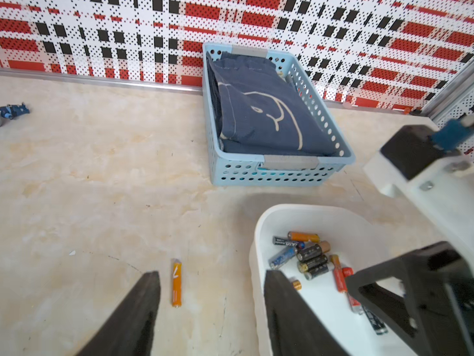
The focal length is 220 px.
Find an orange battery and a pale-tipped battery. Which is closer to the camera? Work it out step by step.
Orange battery: at (176, 298), depth ≈ 24.4 cm
Pale-tipped battery: at (289, 252), depth ≈ 29.7 cm
Depths: 24.4 < 29.7
Answer: orange battery
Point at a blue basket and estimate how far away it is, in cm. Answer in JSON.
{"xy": [235, 169], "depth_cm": 31.6}
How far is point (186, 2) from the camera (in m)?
0.420
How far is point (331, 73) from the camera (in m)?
0.563
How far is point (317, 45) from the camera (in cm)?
50.8
